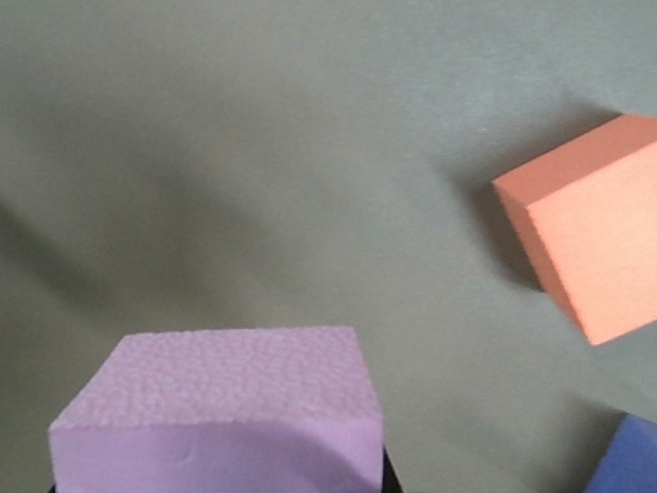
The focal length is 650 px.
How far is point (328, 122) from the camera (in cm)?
28.5
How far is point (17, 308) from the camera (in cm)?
31.8
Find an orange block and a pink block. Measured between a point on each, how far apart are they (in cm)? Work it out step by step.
Orange block: at (626, 216), depth ~ 22.3 cm
Pink block: at (216, 457), depth ~ 10.9 cm
Offset in the image plane ~ 13.7 cm
Depth offset = 22.3 - 10.9 = 11.4 cm
Straight-line distance = sqrt(offset in the image plane**2 + depth offset**2) = sqrt(13.7**2 + 11.4**2) = 17.8 cm
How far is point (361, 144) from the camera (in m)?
0.286
